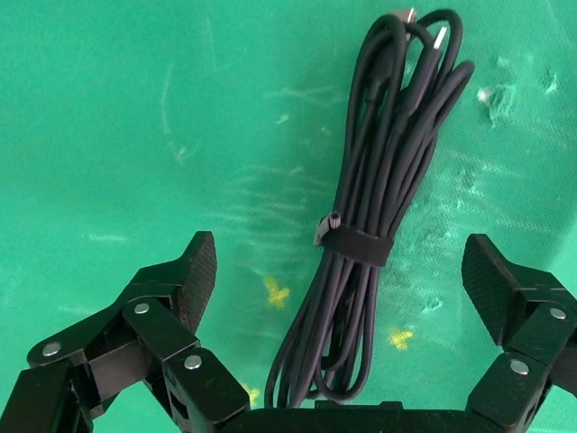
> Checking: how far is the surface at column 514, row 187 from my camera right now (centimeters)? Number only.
17.0
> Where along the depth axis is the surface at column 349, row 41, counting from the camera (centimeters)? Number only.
16.6
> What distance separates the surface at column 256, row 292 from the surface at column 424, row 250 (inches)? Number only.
3.3
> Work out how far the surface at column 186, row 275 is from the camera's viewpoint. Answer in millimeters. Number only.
127
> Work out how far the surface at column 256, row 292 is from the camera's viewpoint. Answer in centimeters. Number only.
19.6
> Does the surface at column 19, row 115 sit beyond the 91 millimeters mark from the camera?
yes
